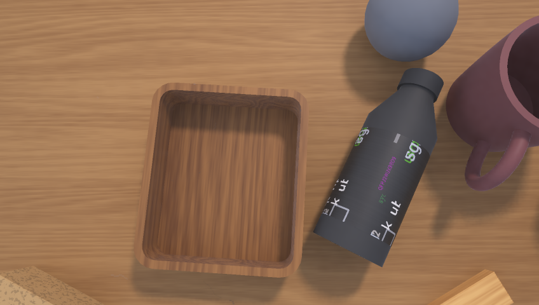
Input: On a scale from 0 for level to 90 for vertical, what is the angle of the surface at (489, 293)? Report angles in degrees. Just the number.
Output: 0
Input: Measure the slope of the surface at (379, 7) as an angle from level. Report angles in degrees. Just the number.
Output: 61
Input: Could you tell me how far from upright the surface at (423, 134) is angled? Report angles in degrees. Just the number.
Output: 69
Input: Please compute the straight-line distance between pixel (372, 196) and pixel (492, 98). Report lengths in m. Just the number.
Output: 0.10
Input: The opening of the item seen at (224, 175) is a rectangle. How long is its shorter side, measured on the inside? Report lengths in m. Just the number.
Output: 0.10
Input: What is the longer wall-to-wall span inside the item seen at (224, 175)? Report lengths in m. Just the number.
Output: 0.12
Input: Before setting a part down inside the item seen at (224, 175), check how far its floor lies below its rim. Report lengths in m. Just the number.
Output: 0.03
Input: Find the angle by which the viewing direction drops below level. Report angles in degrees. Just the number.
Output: 80
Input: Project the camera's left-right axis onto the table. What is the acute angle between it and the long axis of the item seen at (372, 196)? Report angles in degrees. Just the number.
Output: 63
